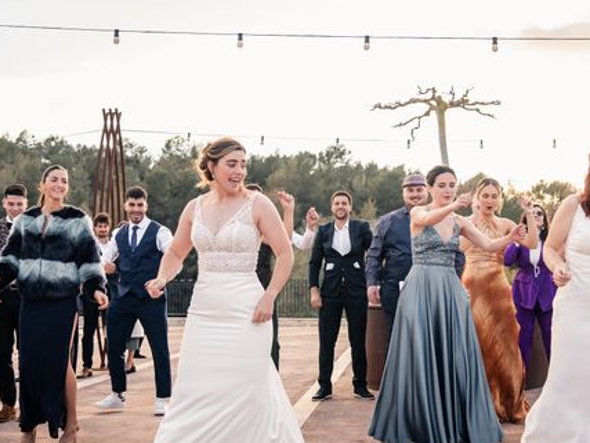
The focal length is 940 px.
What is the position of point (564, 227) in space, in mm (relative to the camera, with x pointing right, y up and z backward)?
(1628, -38, -5731)

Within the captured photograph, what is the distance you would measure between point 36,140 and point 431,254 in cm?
6983

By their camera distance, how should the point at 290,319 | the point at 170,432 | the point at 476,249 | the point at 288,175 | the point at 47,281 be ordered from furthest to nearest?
1. the point at 288,175
2. the point at 290,319
3. the point at 476,249
4. the point at 47,281
5. the point at 170,432

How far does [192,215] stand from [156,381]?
11.0ft

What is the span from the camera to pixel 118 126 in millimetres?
19473

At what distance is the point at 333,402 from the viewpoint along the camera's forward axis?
9.38m

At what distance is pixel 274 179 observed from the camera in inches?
2340

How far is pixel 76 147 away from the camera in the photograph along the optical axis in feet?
240

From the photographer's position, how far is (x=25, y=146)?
2724 inches

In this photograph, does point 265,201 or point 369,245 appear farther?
point 369,245

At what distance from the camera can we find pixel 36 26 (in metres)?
18.5

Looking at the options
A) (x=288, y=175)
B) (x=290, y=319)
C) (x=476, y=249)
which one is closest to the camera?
(x=476, y=249)

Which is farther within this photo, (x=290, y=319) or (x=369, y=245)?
(x=290, y=319)

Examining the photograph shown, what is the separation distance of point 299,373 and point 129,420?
13.7ft

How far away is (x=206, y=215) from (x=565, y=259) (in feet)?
7.24

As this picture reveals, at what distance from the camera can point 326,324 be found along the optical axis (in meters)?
9.81

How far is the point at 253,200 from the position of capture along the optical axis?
18.9ft

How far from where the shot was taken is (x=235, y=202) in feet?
19.0

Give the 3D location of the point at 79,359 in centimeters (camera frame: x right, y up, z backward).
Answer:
(-351, -224, -1526)

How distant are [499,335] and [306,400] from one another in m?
2.13

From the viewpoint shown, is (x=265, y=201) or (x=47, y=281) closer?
(x=265, y=201)

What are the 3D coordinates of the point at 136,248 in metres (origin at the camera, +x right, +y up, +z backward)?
(-1.59, -0.27, -9.37)

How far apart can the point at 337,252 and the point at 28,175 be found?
51.9 m
